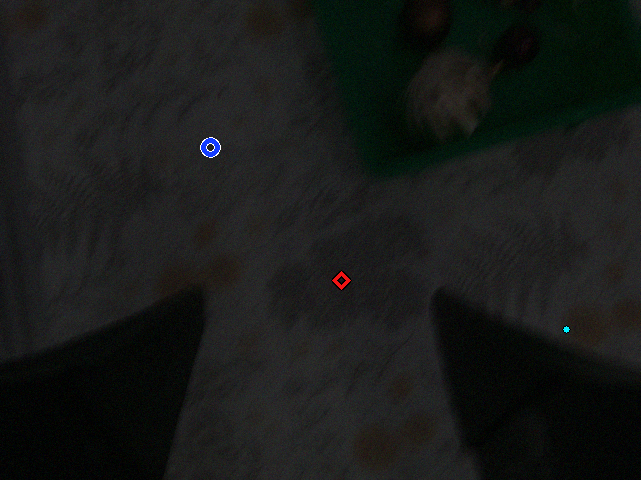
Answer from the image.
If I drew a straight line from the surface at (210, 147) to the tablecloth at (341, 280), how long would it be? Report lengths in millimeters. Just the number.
172

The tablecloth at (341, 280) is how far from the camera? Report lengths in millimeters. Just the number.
349

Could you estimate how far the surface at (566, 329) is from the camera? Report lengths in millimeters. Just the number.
346

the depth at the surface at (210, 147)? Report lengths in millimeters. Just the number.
361

